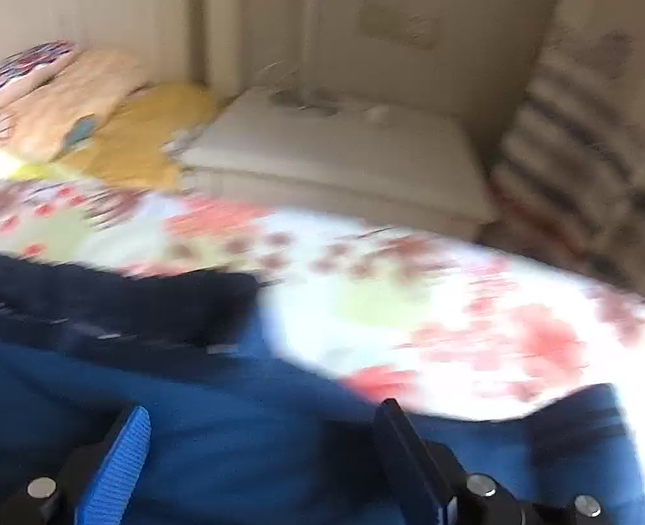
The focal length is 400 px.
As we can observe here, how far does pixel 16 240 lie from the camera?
22.5 cm

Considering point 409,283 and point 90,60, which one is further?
point 90,60

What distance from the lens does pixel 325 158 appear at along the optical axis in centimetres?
64.2

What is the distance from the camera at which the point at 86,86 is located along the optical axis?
68.0 cm

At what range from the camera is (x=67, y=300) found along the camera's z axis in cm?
16.8

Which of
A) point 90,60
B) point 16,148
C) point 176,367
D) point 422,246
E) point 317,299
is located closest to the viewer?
point 176,367

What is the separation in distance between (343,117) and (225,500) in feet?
2.53

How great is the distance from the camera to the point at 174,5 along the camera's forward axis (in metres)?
0.74

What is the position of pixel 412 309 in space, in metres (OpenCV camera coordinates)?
(0.050, 0.025, 0.216)

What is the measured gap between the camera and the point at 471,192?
62.6 centimetres

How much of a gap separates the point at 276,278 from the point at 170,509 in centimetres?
14.6

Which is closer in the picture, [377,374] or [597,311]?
[377,374]

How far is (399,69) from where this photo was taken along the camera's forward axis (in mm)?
813

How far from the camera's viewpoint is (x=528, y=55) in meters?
0.73

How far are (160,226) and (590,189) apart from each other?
0.63m

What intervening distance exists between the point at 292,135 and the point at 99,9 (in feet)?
2.09

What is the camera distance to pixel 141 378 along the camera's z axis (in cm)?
10.6

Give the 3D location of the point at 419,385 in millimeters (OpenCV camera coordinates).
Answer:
(48, 57, 182)

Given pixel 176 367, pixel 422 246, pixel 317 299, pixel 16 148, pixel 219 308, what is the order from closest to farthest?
pixel 176 367 < pixel 219 308 < pixel 317 299 < pixel 422 246 < pixel 16 148

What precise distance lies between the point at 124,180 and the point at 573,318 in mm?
636

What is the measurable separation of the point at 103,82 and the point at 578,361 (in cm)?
92.2

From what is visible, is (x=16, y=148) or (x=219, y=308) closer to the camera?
(x=219, y=308)

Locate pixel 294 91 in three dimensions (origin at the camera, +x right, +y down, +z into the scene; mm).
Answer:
(-51, -386, 838)
